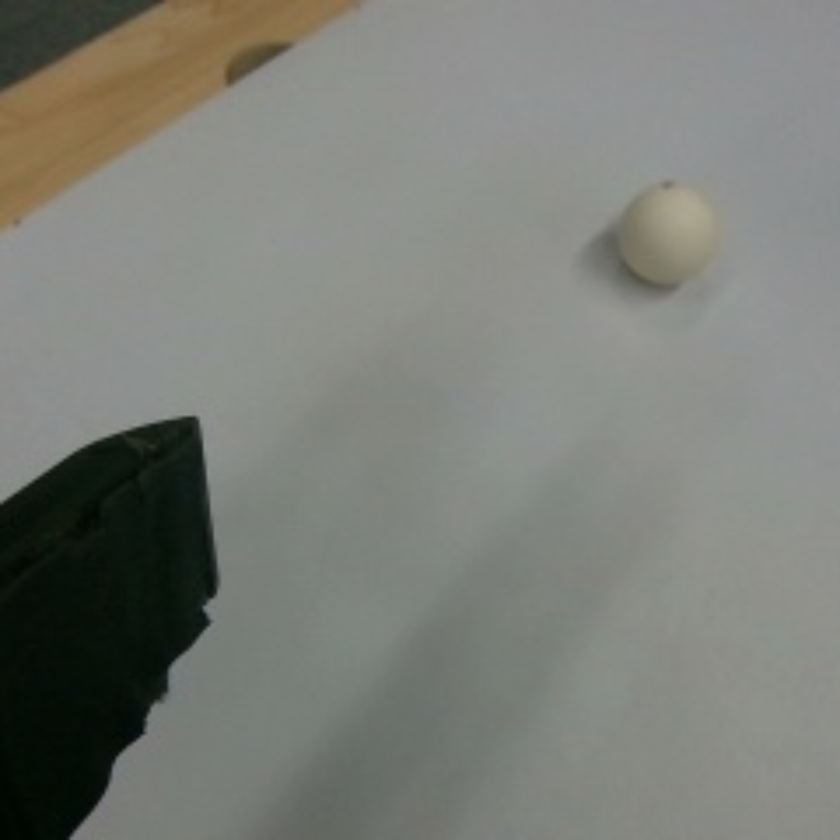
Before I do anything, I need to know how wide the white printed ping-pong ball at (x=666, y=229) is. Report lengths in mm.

About 39 millimetres across.

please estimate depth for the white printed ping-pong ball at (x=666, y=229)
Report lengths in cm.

Around 29 centimetres.

